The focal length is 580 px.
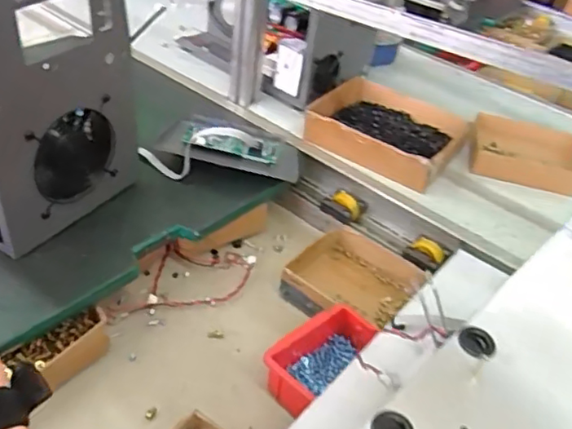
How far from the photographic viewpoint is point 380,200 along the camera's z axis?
2.927ft

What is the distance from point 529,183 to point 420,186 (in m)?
0.195

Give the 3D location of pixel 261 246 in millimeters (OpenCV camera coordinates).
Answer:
(-37, 48, 865)

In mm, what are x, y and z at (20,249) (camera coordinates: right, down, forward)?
(-303, 40, 666)

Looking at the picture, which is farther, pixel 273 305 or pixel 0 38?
pixel 273 305

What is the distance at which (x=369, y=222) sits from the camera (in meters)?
0.900

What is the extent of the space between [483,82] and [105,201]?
2.773ft

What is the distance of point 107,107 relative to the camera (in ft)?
2.253

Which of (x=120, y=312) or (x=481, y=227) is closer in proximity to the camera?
(x=120, y=312)

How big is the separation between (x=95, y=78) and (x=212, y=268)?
0.301 metres

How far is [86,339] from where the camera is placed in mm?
686

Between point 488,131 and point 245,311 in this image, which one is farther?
point 488,131

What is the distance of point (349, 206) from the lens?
0.881 meters

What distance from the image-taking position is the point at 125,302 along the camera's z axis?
0.752m

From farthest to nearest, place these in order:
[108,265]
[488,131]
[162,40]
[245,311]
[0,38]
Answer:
[162,40] > [488,131] > [245,311] > [108,265] > [0,38]

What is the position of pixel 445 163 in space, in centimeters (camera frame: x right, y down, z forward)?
(26.1, -8.4, 95.6)

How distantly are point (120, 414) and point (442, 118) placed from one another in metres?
0.696

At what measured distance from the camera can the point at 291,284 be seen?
2.524 ft

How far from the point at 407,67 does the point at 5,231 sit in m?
0.927

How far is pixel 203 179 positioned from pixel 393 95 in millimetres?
405

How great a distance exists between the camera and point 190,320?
74.8 centimetres

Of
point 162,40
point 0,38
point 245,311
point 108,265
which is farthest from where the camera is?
point 162,40

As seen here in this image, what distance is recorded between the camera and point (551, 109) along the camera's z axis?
1169 mm
